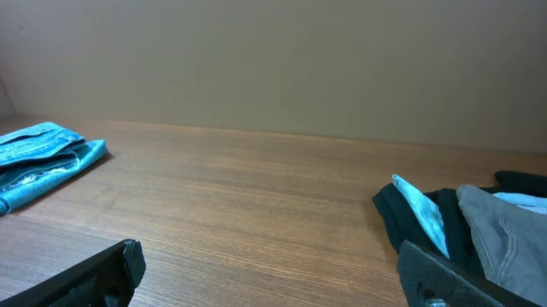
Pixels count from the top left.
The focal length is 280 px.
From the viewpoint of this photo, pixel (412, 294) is 0.088 m away.
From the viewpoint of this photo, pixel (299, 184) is 0.464 m away.
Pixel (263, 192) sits 0.448 m from the camera.
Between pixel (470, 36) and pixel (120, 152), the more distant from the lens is pixel (120, 152).
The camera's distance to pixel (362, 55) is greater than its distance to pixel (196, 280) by 0.224 m.
